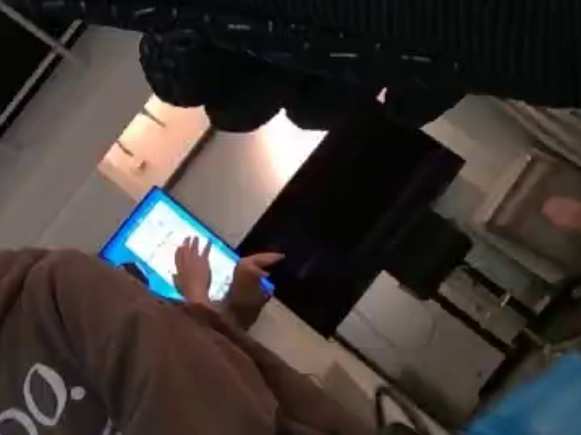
i need the depth for point <565, 92>
[millimetres]
Answer: 75 mm
Along the viewing direction, how far away is point <34, 329>? [millimetres]
Answer: 710 mm
Let me know the depth of point <122, 345>. [millimetres]
Answer: 641 mm
depth of point <5, 266>
[millimetres]
Answer: 767 mm
Find the distance between point <68, 278> and the camera. [millimetres]
Answer: 717 mm
How far from point <68, 278> is point <122, 345>? [millimetres]
Answer: 125 mm
